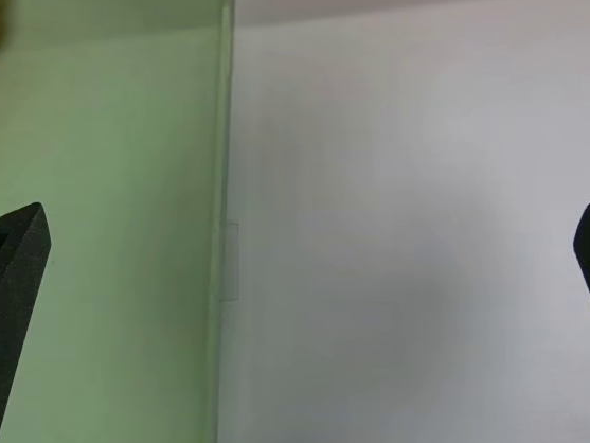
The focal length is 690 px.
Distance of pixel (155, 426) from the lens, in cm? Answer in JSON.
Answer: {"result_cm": 25.6}
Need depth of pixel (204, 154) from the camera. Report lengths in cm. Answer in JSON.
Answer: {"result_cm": 27.9}
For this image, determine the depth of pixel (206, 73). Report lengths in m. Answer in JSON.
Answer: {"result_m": 0.287}
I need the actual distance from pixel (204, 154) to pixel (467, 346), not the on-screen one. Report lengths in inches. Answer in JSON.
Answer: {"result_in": 4.9}
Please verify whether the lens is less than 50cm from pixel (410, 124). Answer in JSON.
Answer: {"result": true}
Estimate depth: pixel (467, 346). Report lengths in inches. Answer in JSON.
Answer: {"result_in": 9.4}
